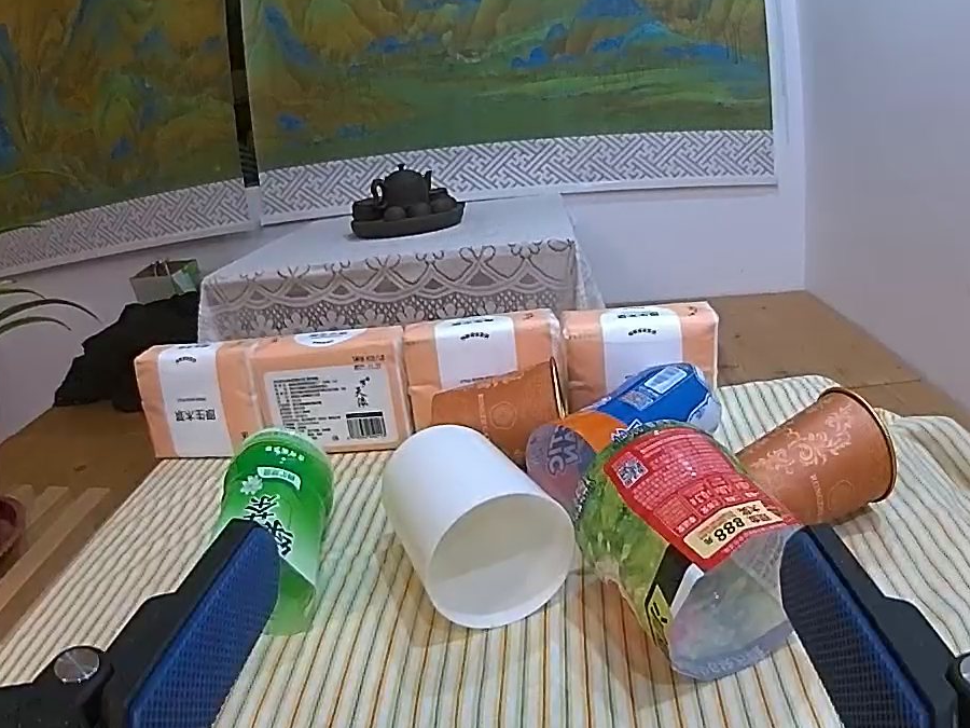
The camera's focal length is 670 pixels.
Query: If the camera swivels sideways, in which direction, left or right, does the brown cup at (826, 462) get centred before it is lost?
Result: right
Query: Suppose the brown cup at (826, 462) leans over sideways onto the green cup at (281, 477). Which side of the brown cup at (826, 462) should be propped, right or left, camera's view?
Result: left
Query: Poking the green cup at (281, 477) so it drifts toward the white cup at (490, 545): left or right side, as the camera sees it?
Result: left
